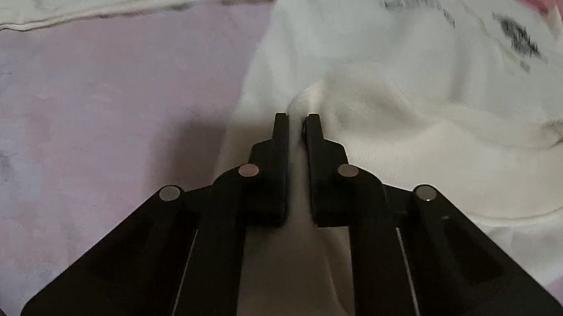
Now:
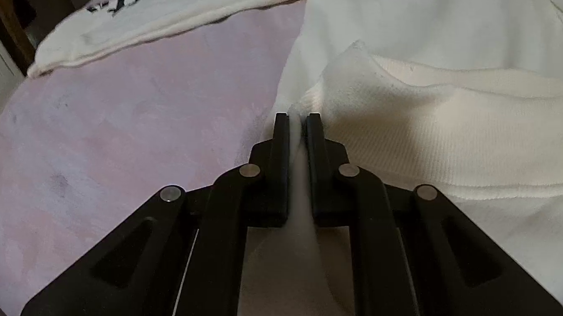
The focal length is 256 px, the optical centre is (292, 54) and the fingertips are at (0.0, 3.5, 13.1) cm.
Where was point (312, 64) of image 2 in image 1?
[275, 67]
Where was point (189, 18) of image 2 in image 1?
out of view
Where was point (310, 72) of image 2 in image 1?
[274, 74]
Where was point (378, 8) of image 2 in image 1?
[339, 22]
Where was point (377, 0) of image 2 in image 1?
[339, 14]
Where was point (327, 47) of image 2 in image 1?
[291, 52]
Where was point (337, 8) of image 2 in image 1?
[302, 15]
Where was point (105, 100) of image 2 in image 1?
[53, 73]
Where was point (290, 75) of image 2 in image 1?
[256, 75]
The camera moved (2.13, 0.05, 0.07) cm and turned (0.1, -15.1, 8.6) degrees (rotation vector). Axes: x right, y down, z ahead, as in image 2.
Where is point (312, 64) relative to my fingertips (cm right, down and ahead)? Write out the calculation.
Match in image 1: (275, 67)
Lens distortion: small
Corrected for the turn = (275, 67) rotated by (-0.1, 15.1, -8.6) degrees = (345, 65)
Shift in x = 345 − 312 = 33 px
Pixels from centre = 345 − 292 = 53 px
Depth = (focal length × move right − pixels from centre × move ahead) / shift = (256 × 2.13 − 53 × 0.07) / 33 = (545.28 − 3.71) / 33 = 541.57 / 33 = 16.4 cm
Right of the camera = (x − centre x) × depth / focal length = (312 − 292) × 16.4 / 256 = 1.3 cm
Down from the camera = (y − centre y) × depth / focal length = (64 − 54) × 16.4 / 256 = 0.6 cm
From the fingertips = (right, down, depth) − fingertips = (1.3, 0.6, 16.4) − (0.0, 3.5, 13.1) = (1.3, -2.9, 3.3) cm
If I closed now, would that point be between the fingertips? no
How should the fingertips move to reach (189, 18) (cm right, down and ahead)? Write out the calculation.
Match in image 1: out of view, so can't triangulate
Estimated depth ≈ 24.9 cm
Right of the camera ≈ -10.7 cm
Down from the camera ≈ -3.8 cm
From the fingertips = (right, down, depth) − fingertips = (-10.7, -3.8, 24.9) − (0.0, 3.5, 13.1) = (-10.7, -7.3, 11.8) cm
If I closed now, would that point be between the fingertips? no
